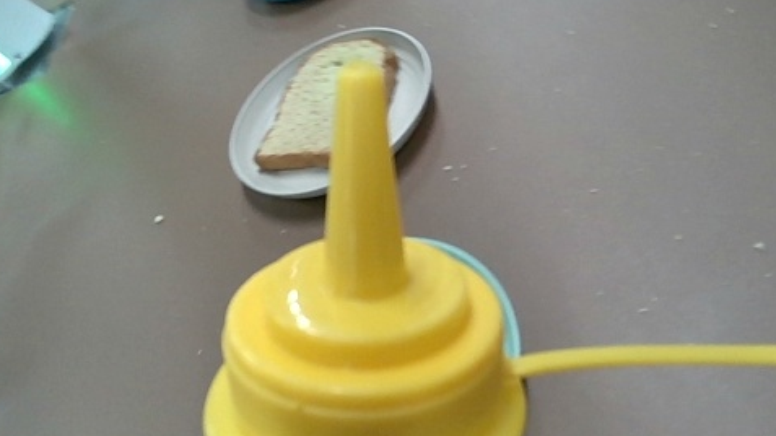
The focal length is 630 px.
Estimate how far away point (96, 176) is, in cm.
69.2
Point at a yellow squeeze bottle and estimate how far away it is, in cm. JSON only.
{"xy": [365, 409], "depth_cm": 7.9}
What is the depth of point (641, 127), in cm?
45.4
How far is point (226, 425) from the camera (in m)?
0.087
